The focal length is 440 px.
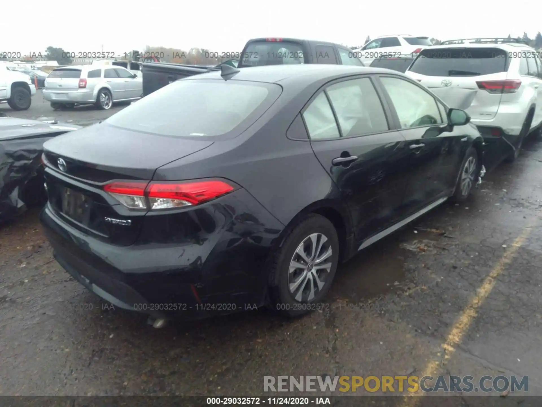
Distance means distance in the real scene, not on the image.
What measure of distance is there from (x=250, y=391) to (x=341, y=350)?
0.62m

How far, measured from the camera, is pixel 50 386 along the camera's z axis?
238 centimetres

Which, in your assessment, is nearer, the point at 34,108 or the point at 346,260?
the point at 346,260

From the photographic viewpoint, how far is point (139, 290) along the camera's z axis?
90.0 inches

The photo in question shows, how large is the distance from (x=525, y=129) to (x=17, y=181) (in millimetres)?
6686

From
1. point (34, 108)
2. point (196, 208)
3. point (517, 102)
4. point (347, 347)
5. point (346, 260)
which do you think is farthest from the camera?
point (34, 108)

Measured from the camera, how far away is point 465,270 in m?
3.54

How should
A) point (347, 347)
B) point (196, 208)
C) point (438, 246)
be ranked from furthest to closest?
1. point (438, 246)
2. point (347, 347)
3. point (196, 208)

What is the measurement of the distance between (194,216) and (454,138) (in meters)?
3.07

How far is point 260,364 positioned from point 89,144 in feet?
5.38

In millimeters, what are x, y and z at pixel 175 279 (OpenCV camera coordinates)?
(-497, 394, 2258)

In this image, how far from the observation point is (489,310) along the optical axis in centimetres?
301

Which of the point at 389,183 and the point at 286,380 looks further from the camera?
the point at 389,183

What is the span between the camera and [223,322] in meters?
2.90

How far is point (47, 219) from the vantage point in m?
2.84

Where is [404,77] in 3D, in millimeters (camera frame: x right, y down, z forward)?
(1181, -1106, 3840)

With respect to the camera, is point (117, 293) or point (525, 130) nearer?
point (117, 293)

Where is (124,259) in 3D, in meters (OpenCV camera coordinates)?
(-0.77, 0.29, 2.27)

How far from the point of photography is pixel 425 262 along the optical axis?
12.1ft

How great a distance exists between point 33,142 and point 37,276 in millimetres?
1553

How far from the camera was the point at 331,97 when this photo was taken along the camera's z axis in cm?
306

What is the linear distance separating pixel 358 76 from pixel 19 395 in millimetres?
3016

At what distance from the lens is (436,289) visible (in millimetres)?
3264
